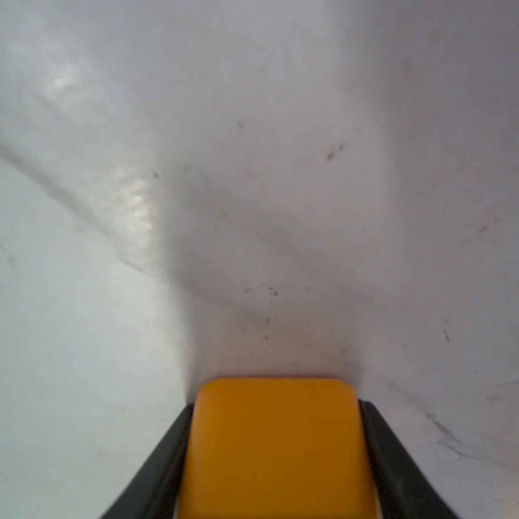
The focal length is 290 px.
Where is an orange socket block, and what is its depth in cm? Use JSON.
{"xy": [278, 458], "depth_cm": 7.2}
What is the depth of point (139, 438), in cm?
10.1
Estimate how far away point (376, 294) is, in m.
0.072
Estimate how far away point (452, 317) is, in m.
0.078
